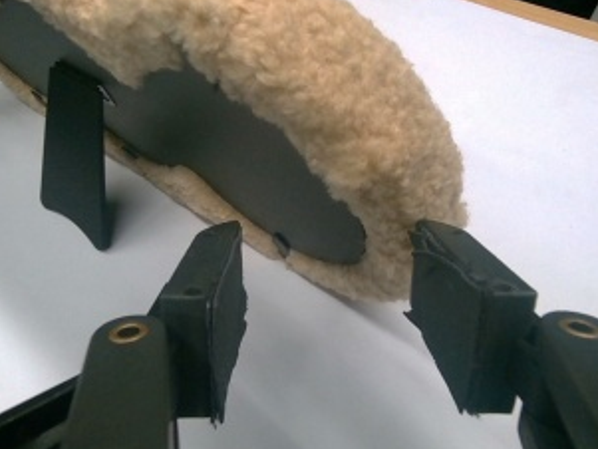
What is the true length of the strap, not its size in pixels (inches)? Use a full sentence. The longest visible dimension of the strap is 3.0 inches.
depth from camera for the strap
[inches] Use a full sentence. From the lens, the strap is about 7.9 inches away.
